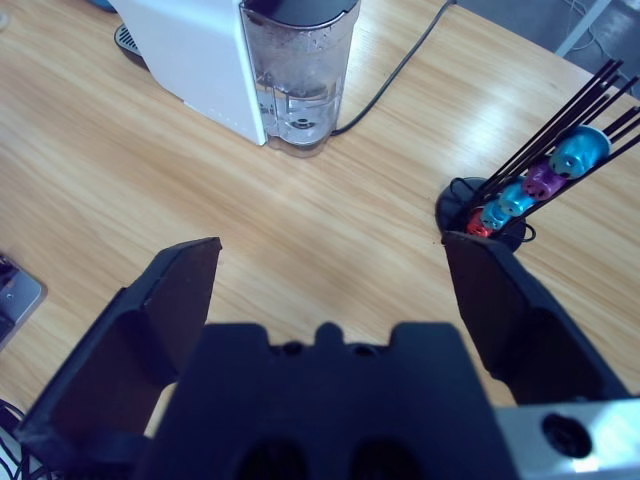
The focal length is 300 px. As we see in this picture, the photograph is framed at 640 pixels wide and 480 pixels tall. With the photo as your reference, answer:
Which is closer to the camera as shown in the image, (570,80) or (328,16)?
(328,16)

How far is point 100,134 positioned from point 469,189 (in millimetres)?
468

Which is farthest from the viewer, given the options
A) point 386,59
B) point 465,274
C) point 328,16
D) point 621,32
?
point 621,32

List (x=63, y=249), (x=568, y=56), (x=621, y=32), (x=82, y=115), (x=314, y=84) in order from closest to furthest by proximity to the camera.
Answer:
1. (x=314, y=84)
2. (x=63, y=249)
3. (x=82, y=115)
4. (x=568, y=56)
5. (x=621, y=32)

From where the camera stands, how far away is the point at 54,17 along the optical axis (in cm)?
42.8

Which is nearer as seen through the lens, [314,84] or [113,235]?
[314,84]

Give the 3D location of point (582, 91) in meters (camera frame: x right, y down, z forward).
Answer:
(0.190, -0.122, 0.216)

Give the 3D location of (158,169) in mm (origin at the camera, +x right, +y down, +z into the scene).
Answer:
(-207, -103, 361)

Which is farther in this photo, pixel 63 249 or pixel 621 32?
pixel 621 32

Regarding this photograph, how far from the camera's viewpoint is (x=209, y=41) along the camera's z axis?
0.27 metres

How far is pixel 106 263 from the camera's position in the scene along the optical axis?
12.67 inches

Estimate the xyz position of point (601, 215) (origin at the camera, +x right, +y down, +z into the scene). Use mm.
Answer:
(361, -51, 386)

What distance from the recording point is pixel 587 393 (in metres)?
0.06

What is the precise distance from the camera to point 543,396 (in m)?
0.07

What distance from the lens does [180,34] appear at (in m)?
0.28

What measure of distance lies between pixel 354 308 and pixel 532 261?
0.747 feet

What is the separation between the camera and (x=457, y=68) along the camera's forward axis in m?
0.45

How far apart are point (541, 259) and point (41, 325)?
562 millimetres

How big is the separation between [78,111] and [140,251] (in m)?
0.22

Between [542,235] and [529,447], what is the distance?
411 mm

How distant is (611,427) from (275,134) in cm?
37.2

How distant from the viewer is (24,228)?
1.070 feet

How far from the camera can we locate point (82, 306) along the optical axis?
1.004ft
